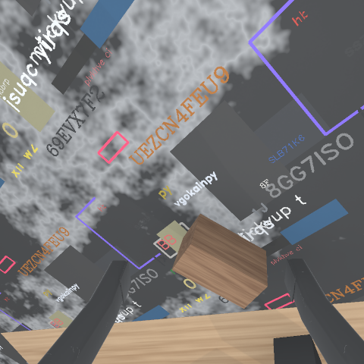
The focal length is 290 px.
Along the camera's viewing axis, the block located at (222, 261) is 15.3 cm out.
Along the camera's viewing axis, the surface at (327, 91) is 12.9 cm out.
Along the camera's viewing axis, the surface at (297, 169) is 14.9 cm out.
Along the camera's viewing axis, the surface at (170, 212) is 18.2 cm out.
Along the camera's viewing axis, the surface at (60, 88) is 16.0 cm out.
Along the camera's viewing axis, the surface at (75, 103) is 16.2 cm out.
